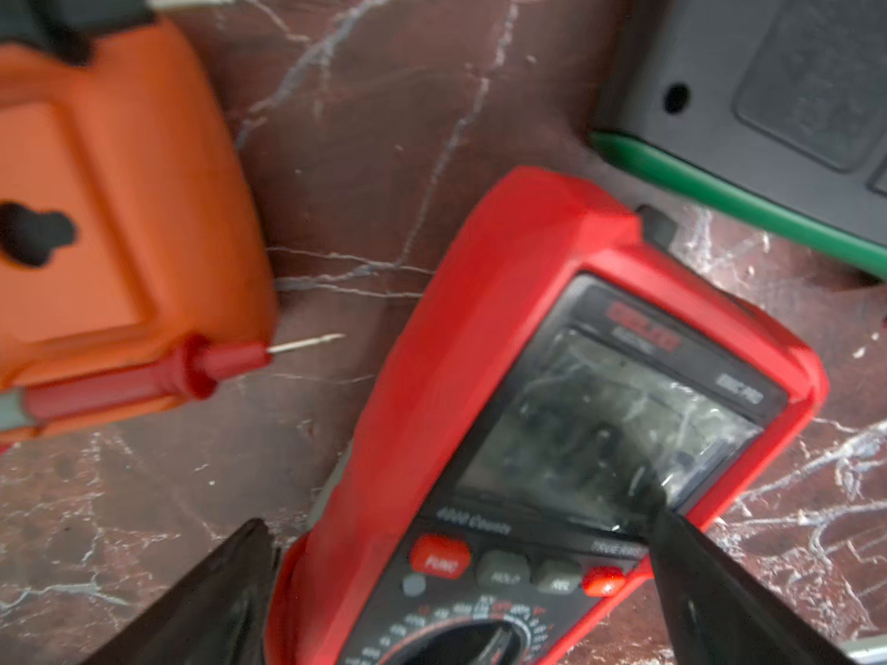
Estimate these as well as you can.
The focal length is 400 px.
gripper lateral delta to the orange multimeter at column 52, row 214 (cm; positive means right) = -8
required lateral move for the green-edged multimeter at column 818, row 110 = right
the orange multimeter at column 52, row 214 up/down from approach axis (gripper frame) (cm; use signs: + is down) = -7
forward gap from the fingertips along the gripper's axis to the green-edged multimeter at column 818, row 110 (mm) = 24
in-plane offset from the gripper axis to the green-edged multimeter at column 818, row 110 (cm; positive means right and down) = [7, -9]
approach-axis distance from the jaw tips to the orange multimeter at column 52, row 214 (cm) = 1
